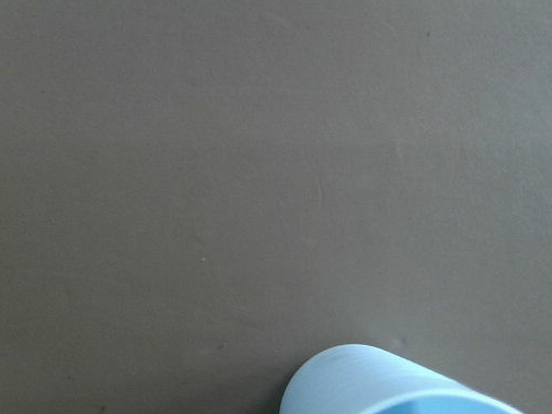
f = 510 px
<question>Estimate the distance between the camera and the spot at (329, 163). No need to be exact. Reply in plain English.</question>
<answer>Somewhere near 8 inches.</answer>
<question>How far off is the spot at (221, 387) from whoever took this picture? No need to be exact. Reply in plain English.</question>
<answer>It's roughly 8 inches from the lens.</answer>
<question>I want to know how far the spot at (19, 122) is from the camera. No need to be exact. Reply in plain English.</question>
<answer>8 inches from the camera.</answer>
<question>Tell me the distance from the viewpoint to the spot at (271, 311). No need to be exact. Reply in plain English.</question>
<answer>8 inches from the camera.</answer>
